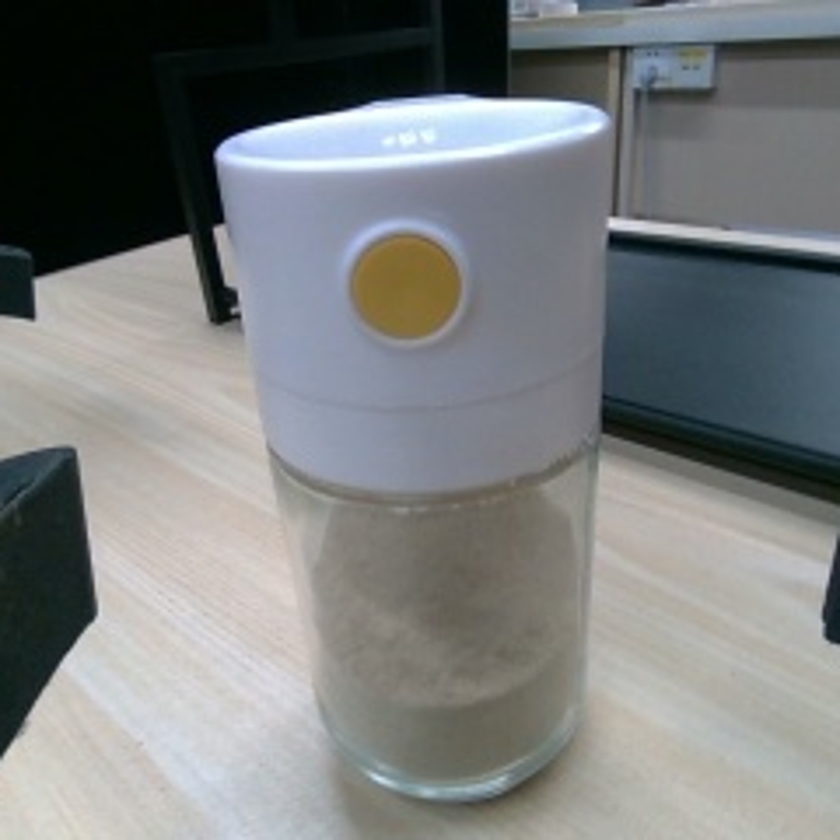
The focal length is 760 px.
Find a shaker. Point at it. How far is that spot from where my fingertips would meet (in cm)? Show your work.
Where the fingertips would meet: at (443, 464), depth ≈ 11.2 cm
Shaker: at (425, 351), depth ≈ 11.3 cm
Forward = object depth - fingertip depth = 11.3 - 11.2 = 0.1 cm
Right of the fingertips ≈ -0.3 cm
Down from the fingertips ≈ -1.7 cm
Distance = √(forward² + right² + down²) = √(0.1² + (-0.3)² + (-1.7)²) = 1.7 cm
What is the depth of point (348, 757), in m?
0.171
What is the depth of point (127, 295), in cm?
51.5
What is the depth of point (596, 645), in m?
0.201
